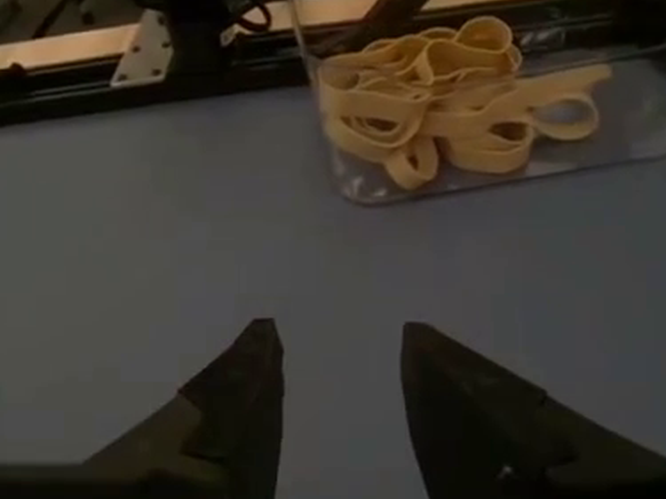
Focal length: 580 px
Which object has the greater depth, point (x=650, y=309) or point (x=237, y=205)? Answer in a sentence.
Point (x=237, y=205) is the more distant one.
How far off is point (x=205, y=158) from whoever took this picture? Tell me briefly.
433mm, roughly.
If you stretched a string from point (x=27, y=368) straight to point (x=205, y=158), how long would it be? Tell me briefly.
About 197mm, straight-line.
